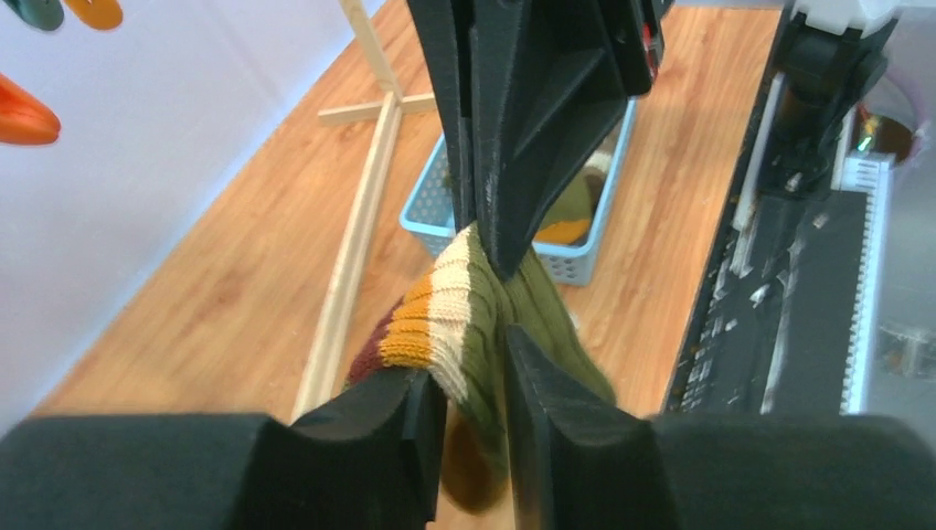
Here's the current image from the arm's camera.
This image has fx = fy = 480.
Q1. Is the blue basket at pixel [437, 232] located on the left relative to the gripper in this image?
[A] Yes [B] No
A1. A

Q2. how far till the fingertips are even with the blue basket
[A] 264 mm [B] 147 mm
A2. A

